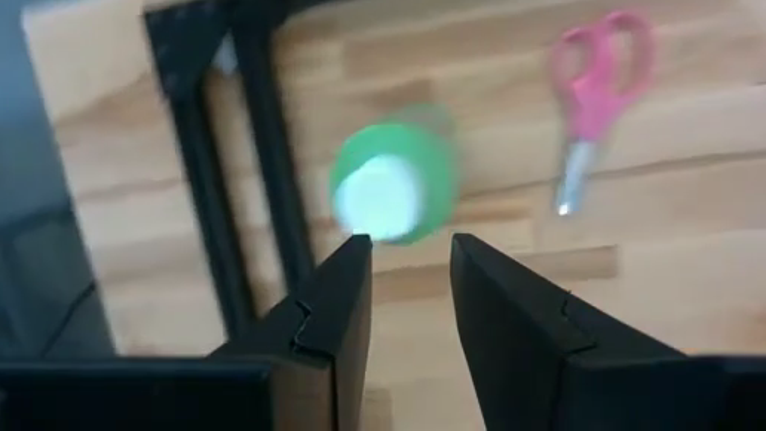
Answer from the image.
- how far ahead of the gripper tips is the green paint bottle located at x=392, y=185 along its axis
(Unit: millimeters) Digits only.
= 53
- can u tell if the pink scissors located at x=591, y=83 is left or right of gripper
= right
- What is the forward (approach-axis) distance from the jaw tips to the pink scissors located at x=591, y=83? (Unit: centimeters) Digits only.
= 19.2
